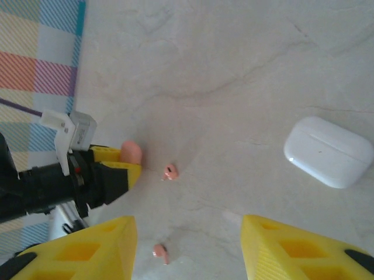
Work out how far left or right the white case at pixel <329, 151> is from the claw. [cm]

11.0cm to the right

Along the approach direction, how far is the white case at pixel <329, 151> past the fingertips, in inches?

3.4in

